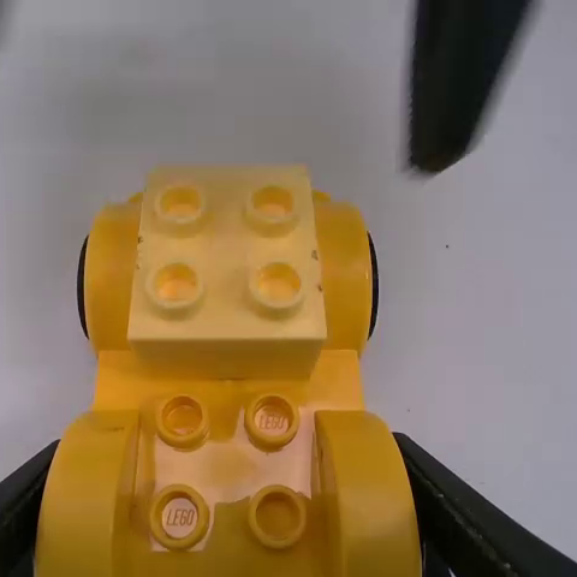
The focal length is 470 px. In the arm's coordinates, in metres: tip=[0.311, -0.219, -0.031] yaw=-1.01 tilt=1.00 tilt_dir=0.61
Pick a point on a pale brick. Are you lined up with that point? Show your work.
Pale brick: pixel (227, 299)
Where the gripper would land if lowered straight down: (227, 463)
Gap right in the image ≈ 0.003 m
Gap up in the image ≈ 0.019 m
Image right, in the arm's axes = (cos(yaw), sin(yaw)) = (cos(-1.01), sin(-1.01)) = (0.532, -0.847)
Image up, in the arm's axes = (-sin(yaw), cos(yaw)) = (0.847, 0.532)
Move = gap right × image right + gap up × image up = 0.003 × (0.532, -0.847) + 0.019 × (0.847, 0.532) = (0.018, 0.008) m
Target = tip + move = (0.311, -0.219) + (0.018, 0.008) = (0.329, -0.211) m
Length of the move = √(0.018² + 0.008²) = 0.01970 m
Lined up (within 0.02 m)? 0.01970 < 0.02, so yes
